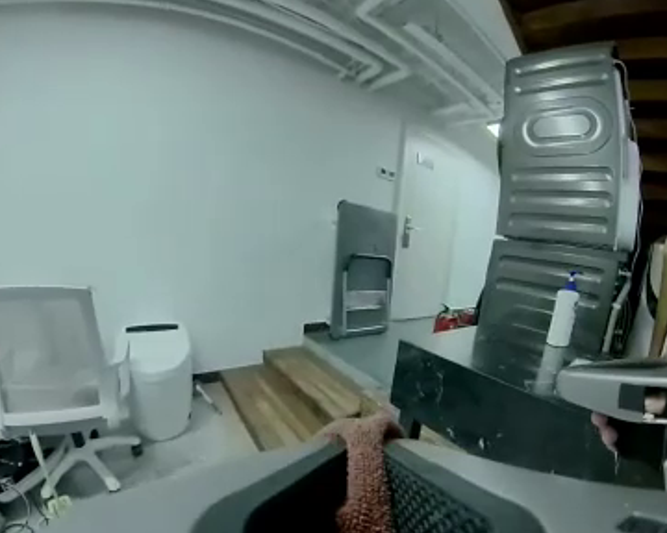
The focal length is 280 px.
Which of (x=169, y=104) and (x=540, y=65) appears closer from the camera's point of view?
(x=540, y=65)

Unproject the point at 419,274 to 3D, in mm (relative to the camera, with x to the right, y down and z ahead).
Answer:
(966, 84, 3057)

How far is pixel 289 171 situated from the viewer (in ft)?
6.900

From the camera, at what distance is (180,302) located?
174.5 centimetres

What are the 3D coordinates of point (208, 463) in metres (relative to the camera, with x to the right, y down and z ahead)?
(-0.621, 0.924, 1.102)

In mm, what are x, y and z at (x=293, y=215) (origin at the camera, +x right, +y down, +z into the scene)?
(-306, -393, 2155)

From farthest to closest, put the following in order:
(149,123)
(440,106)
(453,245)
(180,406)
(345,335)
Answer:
(453,245) > (440,106) > (345,335) > (149,123) > (180,406)

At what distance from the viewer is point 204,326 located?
1.844 metres

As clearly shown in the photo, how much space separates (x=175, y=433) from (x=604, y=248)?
210.2 centimetres

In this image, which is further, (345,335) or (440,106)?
(440,106)

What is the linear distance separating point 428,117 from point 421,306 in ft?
7.138

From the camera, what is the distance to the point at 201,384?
71.12 inches

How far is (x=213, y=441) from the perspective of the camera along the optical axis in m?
1.268

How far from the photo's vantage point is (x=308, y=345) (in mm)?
2208

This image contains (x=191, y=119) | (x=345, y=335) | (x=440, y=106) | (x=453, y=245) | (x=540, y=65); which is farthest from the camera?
(x=453, y=245)

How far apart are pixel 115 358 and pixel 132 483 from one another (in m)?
0.585

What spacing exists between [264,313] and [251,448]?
1.026 meters

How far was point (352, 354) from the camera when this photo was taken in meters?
1.956

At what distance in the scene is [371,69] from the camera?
6.893ft

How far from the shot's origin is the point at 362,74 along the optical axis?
2.214m

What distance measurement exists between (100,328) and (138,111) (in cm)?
134.3

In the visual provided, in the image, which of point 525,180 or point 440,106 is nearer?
point 525,180

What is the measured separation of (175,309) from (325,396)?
3.689 ft
